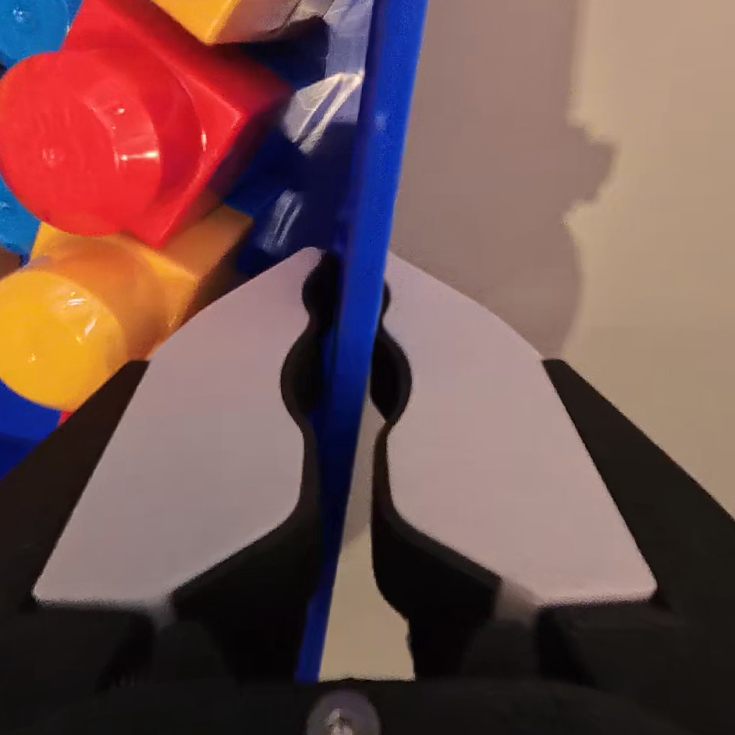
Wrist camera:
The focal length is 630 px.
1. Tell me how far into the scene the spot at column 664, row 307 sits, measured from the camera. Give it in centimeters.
Maybe 18.8cm.
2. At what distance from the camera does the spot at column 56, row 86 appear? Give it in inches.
It's roughly 3.2in from the lens.
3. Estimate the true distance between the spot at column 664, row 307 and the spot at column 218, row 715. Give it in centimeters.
About 17.4cm apart.
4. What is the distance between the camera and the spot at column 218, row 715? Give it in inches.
Maybe 2.2in.
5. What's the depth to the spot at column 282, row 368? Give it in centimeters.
I'd estimate 9.6cm.
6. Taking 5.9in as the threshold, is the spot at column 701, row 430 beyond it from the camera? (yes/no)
yes
